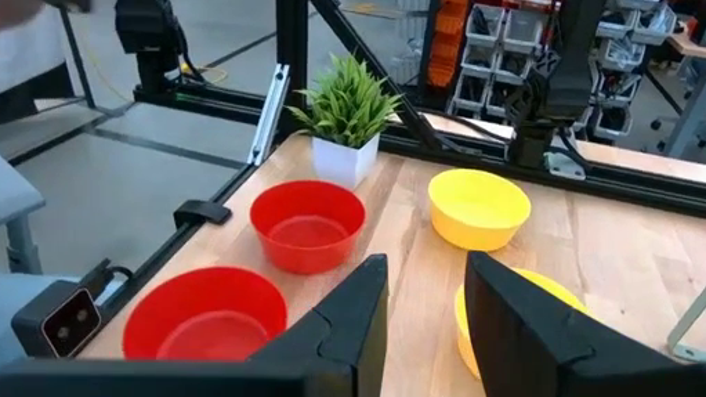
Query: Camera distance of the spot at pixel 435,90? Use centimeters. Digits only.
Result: 243.4
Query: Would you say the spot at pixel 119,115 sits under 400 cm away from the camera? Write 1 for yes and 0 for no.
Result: 1
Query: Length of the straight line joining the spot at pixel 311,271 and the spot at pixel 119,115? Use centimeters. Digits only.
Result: 233.4
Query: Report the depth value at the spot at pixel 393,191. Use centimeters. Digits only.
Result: 58.8
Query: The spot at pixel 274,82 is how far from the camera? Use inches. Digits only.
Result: 25.2
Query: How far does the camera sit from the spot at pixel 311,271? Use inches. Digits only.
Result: 17.9
